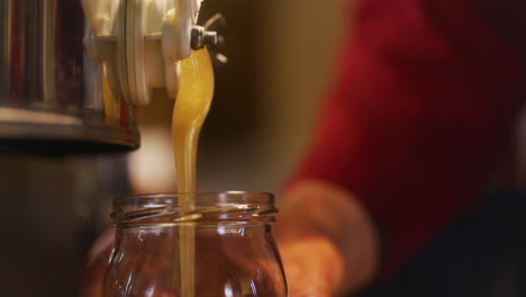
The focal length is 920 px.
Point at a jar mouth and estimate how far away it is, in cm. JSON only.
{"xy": [197, 209], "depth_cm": 39.3}
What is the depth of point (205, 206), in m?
0.39
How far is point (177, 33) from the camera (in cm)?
37.0
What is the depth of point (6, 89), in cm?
36.6
